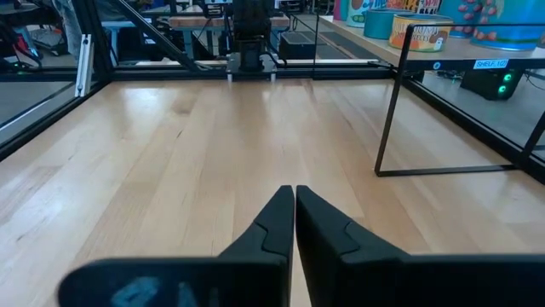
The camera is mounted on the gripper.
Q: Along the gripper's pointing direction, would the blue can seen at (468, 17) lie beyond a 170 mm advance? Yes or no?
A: Yes.
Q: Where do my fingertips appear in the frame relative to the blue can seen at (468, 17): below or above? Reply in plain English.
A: The fingertips appear below the blue can seen at (468, 17) in the frame.
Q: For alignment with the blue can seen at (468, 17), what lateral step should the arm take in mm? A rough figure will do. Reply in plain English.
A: For the blue can seen at (468, 17): 261 mm to the right.
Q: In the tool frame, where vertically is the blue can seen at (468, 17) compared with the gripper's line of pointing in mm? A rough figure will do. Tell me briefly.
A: You need 97 mm up.
